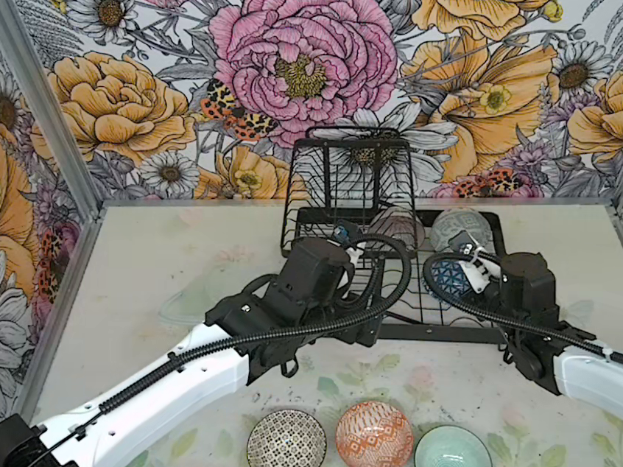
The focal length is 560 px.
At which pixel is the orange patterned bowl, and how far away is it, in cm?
(374, 438), 89.2 cm
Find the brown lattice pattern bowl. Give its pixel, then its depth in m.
(287, 447), 0.879 m
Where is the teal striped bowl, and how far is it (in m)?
(453, 463), 0.865 m
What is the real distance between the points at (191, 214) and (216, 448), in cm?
54.2
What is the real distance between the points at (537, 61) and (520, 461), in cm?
69.5
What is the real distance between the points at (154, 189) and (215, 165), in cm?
16.4
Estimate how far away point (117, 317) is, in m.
1.05
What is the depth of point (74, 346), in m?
1.02
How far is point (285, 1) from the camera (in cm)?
93.8
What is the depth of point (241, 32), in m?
0.98
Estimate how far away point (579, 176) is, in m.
1.24
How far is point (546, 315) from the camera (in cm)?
70.4
